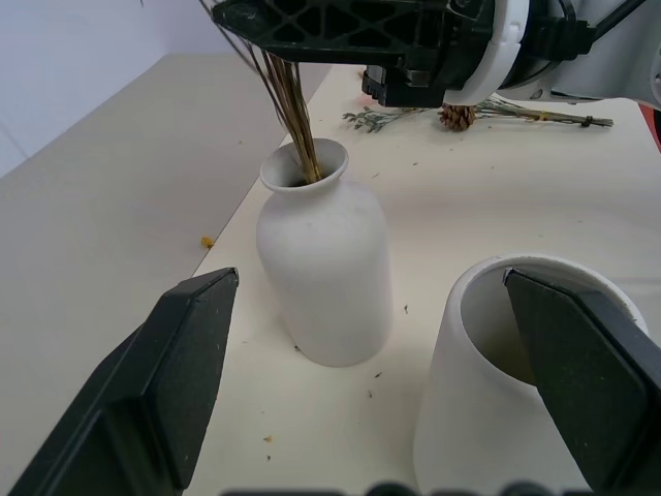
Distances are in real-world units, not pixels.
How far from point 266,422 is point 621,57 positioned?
0.874 feet

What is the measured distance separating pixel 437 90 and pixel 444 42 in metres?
0.021

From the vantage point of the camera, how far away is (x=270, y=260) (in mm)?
225

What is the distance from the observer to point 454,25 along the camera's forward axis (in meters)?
0.126

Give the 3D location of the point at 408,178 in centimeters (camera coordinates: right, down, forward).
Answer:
(7.9, -7.5, 41.8)

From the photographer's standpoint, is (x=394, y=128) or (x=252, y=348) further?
(x=394, y=128)

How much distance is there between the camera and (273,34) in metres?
0.119

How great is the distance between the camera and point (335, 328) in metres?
0.249

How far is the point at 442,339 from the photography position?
143 millimetres

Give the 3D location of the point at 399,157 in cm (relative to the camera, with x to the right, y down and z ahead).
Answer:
(7.4, -10.3, 44.7)

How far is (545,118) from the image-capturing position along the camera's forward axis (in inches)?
17.39

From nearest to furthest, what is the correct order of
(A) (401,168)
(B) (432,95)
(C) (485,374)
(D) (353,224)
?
(C) (485,374), (B) (432,95), (D) (353,224), (A) (401,168)

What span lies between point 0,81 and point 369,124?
19.89 inches

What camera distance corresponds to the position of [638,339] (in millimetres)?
67

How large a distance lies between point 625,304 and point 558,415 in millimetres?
58

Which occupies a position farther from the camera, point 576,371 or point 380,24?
point 380,24

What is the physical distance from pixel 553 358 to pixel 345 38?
0.333 feet

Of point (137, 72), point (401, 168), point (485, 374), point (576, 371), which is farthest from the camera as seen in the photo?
point (137, 72)

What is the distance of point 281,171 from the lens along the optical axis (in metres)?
0.220

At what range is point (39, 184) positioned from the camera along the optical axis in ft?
1.803

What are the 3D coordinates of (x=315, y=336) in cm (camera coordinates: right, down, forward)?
(-1.0, 5.3, 25.8)
